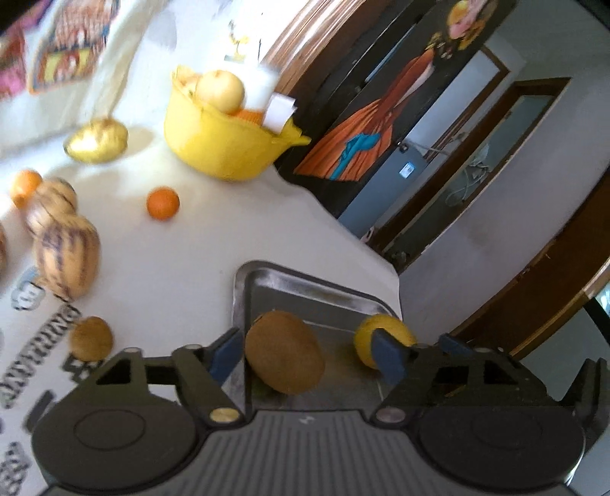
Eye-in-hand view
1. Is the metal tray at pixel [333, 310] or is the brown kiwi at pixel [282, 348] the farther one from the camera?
metal tray
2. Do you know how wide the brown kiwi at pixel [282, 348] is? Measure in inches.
2.0
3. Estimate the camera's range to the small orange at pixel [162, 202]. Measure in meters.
0.232
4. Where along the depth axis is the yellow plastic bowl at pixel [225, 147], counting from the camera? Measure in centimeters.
29.7
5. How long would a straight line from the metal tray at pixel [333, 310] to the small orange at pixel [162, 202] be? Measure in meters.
0.207
